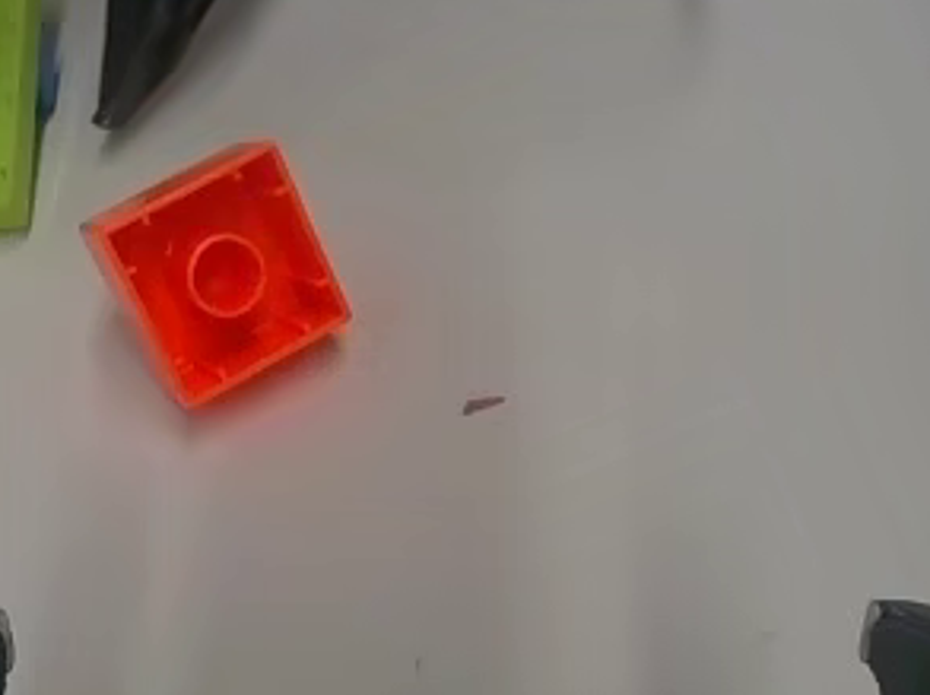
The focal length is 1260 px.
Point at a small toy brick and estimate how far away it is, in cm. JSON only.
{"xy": [217, 261], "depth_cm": 19.6}
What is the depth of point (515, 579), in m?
0.187
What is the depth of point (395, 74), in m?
0.240
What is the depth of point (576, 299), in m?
0.209
